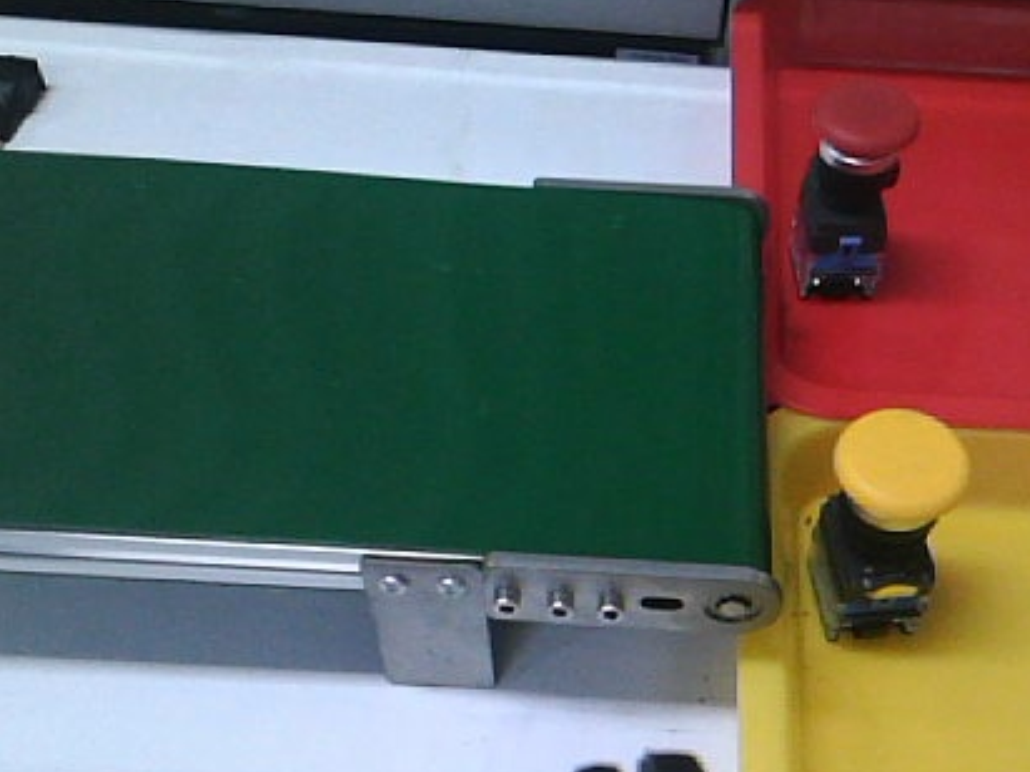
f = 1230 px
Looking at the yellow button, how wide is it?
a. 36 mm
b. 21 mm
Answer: a.
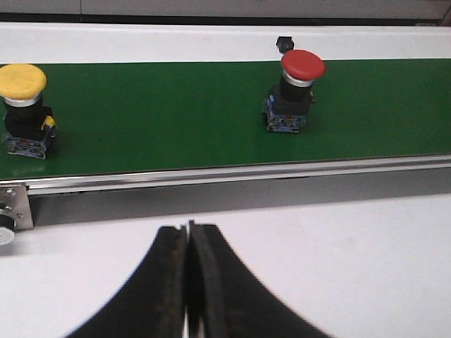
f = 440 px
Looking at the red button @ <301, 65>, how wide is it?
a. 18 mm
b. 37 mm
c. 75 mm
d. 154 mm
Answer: b.
